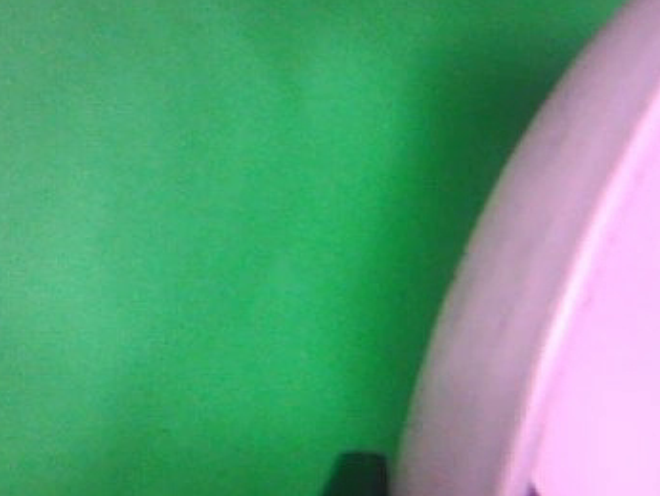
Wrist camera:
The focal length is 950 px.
(1) How far are the point at (538, 299) and the point at (129, 491) from each other? [cm]
Solution: Around 11.4 cm
(2) So how far away from us is the point at (538, 299) in this picture? [cm]
Solution: Around 9.3 cm
(3) I'm wondering how far the point at (123, 175) is from the point at (458, 244). [cm]
Solution: Around 7.4 cm
(4) How far off is the point at (148, 378) from the point at (52, 322)? [cm]
Solution: Around 2.0 cm
(5) Checking: how far is the point at (458, 244) from my camera right now? [cm]
Solution: Around 20.9 cm
(6) The point at (52, 322) — depth? [cm]
Solution: Around 17.3 cm
(7) Give me the range from the camera to the point at (129, 491). [cm]
Solution: Around 18.2 cm
(8) How far from the camera would you say the point at (148, 378) is? [cm]
Solution: Around 18.2 cm
